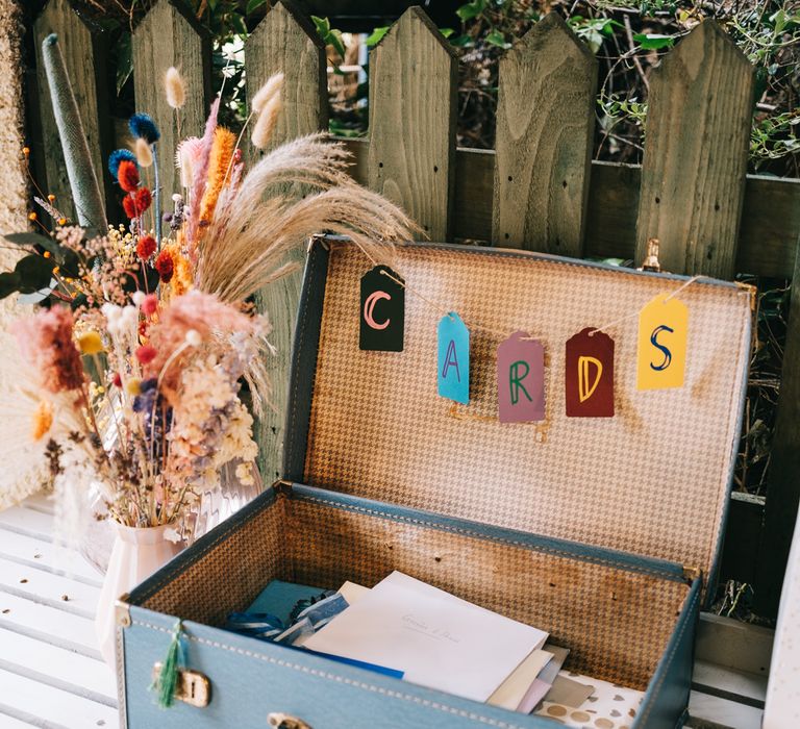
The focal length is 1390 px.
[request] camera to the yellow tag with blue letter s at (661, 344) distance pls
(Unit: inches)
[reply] 53.8 inches
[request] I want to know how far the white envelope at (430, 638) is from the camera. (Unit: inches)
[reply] 54.2 inches
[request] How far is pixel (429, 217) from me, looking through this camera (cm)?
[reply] 154.5 centimeters
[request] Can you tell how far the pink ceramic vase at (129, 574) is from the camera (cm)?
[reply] 138.9 centimeters
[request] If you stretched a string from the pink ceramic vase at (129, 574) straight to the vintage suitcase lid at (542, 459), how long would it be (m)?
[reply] 0.432 meters
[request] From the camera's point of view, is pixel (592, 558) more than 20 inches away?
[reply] yes
